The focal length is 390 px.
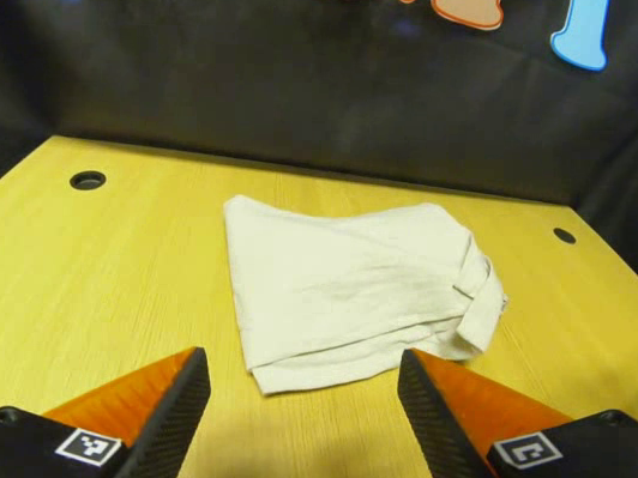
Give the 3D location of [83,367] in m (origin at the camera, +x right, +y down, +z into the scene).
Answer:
(-0.189, 0.125, 0.255)

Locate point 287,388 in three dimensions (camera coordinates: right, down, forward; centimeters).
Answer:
(-2.4, 13.2, 27.5)

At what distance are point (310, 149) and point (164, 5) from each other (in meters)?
0.30

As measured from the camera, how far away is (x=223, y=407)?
258mm

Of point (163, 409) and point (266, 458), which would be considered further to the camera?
point (266, 458)

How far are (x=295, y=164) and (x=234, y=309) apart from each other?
0.30 m

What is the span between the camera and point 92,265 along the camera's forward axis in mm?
338

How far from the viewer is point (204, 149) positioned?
520 millimetres

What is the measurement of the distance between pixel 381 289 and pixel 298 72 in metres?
0.32

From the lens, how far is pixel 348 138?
527mm

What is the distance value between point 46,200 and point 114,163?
13.1 centimetres

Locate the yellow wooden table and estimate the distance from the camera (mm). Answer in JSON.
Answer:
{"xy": [48, 296], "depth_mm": 292}

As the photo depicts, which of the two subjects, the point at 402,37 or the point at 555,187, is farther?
the point at 555,187

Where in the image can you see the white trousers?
(354,290)

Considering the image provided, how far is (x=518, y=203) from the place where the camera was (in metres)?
0.66

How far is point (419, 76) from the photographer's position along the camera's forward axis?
1.509ft

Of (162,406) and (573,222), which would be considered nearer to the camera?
(162,406)

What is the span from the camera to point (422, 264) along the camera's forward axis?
0.39 metres

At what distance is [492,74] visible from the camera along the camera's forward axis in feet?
1.51
